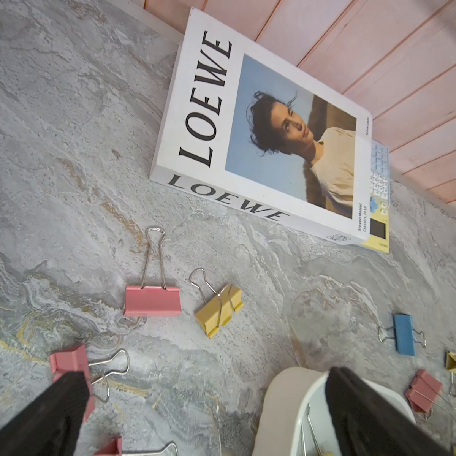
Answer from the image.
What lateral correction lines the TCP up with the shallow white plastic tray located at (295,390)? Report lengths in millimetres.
Relative to the jaws, the side-to-side position of the shallow white plastic tray located at (295,390) is 79 millimetres to the right.

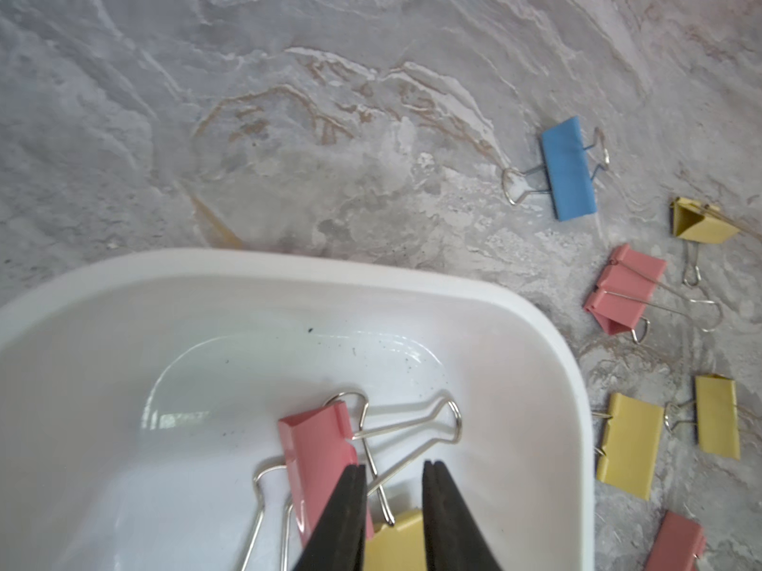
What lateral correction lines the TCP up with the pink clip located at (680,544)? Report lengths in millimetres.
Relative to the jaws, the side-to-side position of the pink clip located at (680,544) is 183 millimetres to the right.

